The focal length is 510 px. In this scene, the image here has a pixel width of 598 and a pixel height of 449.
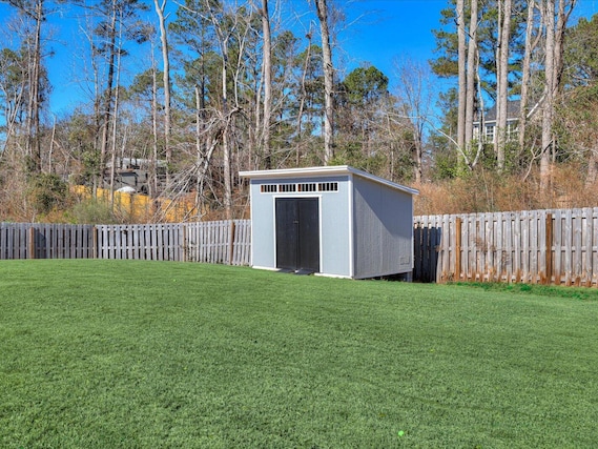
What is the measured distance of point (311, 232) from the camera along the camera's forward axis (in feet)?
37.9

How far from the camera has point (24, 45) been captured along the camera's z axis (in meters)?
32.7

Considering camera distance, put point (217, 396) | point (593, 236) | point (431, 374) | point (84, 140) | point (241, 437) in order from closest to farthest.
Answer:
point (241, 437), point (217, 396), point (431, 374), point (593, 236), point (84, 140)

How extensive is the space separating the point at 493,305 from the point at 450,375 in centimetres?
377

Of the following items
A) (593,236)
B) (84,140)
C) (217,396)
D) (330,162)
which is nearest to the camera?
(217,396)

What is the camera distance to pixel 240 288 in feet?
25.5

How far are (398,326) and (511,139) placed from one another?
16410mm

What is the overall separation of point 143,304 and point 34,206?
1893 centimetres

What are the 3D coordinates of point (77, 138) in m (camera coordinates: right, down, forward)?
(-15.13, -5.88, 34.83)

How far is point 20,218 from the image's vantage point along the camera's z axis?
21.6 meters

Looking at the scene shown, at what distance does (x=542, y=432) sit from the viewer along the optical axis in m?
3.08

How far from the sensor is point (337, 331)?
527 cm

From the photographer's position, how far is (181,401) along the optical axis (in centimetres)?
331

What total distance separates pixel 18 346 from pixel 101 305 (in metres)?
1.65

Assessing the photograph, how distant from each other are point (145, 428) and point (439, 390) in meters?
2.06

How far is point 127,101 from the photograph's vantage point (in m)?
33.4

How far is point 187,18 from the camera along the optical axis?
1181 inches

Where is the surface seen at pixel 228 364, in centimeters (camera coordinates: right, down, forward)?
(-56, 111, 405)

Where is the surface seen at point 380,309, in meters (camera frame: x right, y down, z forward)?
(1.07, 1.12, 6.66)

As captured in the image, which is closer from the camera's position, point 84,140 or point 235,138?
point 235,138

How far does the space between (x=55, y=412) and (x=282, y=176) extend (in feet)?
30.4

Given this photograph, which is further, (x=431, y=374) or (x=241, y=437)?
(x=431, y=374)

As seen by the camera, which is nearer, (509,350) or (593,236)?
(509,350)
